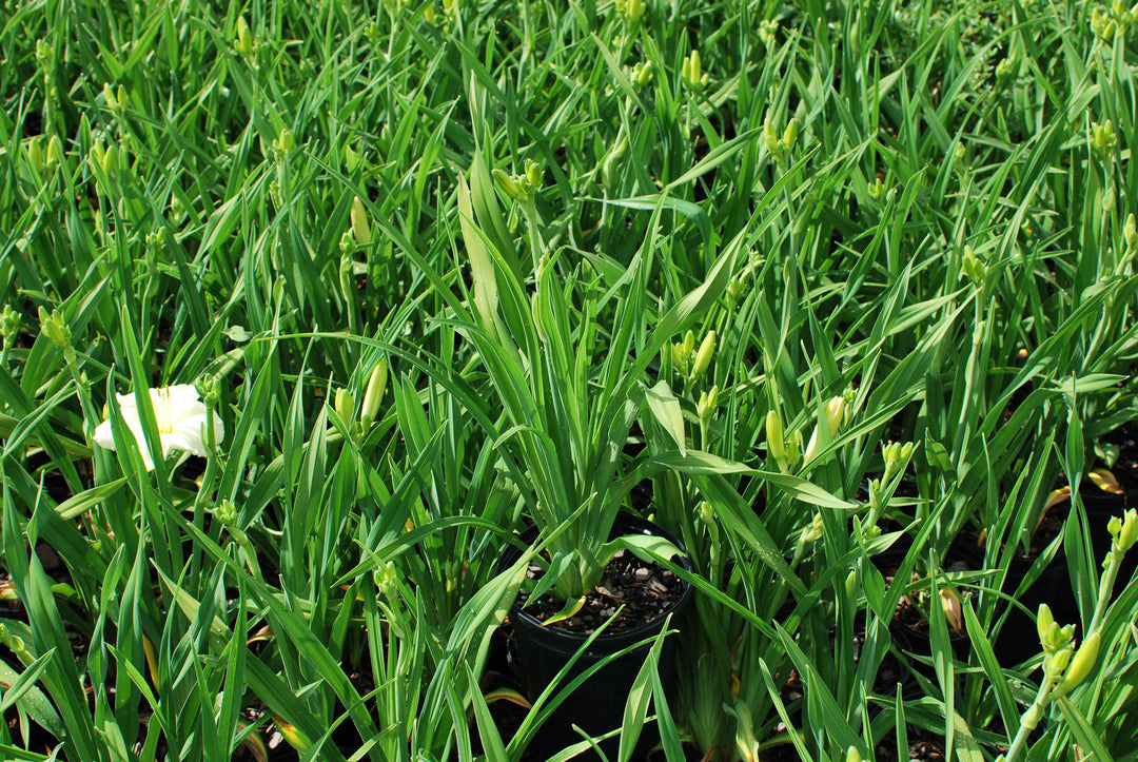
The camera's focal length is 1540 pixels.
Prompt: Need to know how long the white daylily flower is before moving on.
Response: 12 cm

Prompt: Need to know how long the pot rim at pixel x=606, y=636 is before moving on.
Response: 16 cm

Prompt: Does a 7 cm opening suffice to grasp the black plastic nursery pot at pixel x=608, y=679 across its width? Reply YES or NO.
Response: NO

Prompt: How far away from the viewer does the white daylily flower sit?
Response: 144 cm

